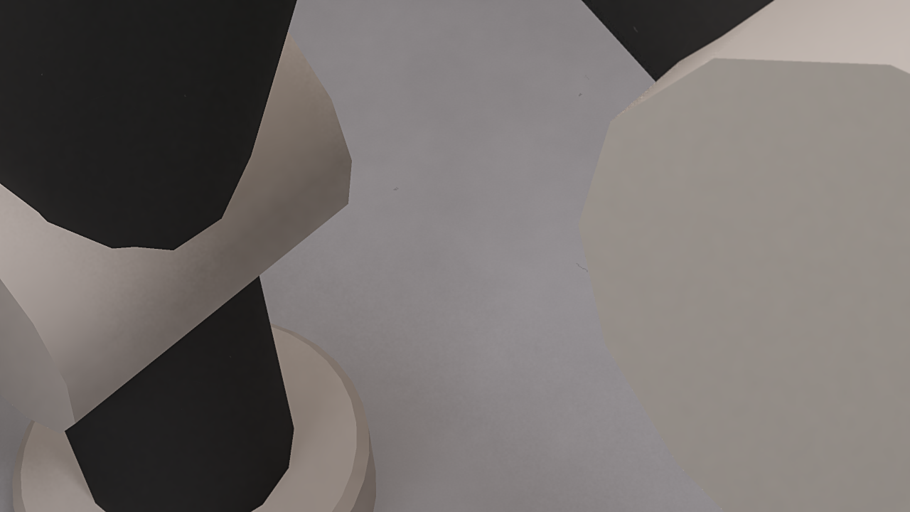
Can you tell how much farther the camera is from the point at (528, 24) than from the point at (42, 146)?
Approximately 38.4 cm

Can you tell how much farther the camera is from the point at (640, 473) than from the point at (732, 302)?
Approximately 36.8 cm

Can you tell how much farther the camera is from the point at (500, 437) than from the point at (127, 302)?
Approximately 17.7 cm

How far apart, point to point, are the point at (732, 302) and the point at (424, 216)?
Approximately 46.3 cm

From the camera, how far is the point at (424, 216)?
Approximately 64.0 cm

If I drew a straight line from the point at (127, 302) to the point at (640, 473), how long would it be?
Approximately 23.3 cm

